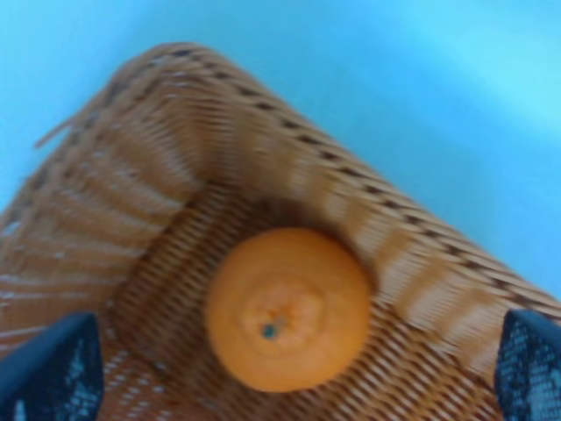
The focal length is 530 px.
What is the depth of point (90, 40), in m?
0.352
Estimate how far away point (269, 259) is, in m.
0.263
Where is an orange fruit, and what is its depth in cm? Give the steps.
Pixel: (287, 313)
Opposite edges: (287, 228), (287, 391)
Apparent span = 391 - 228 = 163 px
Actual span ≈ 8.1 cm
Distance = focal length * actual span / apparent span = 530 * 8.1 / 163 = 26.3 cm
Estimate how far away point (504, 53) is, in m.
0.322
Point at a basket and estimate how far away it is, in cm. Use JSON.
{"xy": [184, 160], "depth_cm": 28.8}
